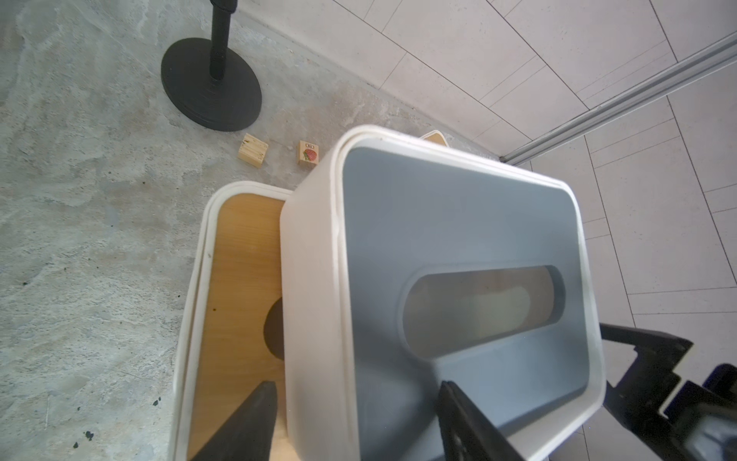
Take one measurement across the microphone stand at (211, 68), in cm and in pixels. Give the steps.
True size ≈ 10.2 cm
Opposite edges: (161, 82), (244, 60)
Apparent size = √((244 − 161)² + (82 − 60)²) = 86 px
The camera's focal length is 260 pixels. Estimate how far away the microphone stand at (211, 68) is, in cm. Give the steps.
Depth = focal length × true size / apparent size = 260 × 10.2 / 86 = 30.8 cm
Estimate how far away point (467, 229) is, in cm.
11.0
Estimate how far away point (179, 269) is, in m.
0.271
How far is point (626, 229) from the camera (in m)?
0.540
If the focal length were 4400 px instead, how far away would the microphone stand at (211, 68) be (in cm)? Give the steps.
Depth = focal length × true size / apparent size = 4400 × 10.2 / 86 = 521.9 cm
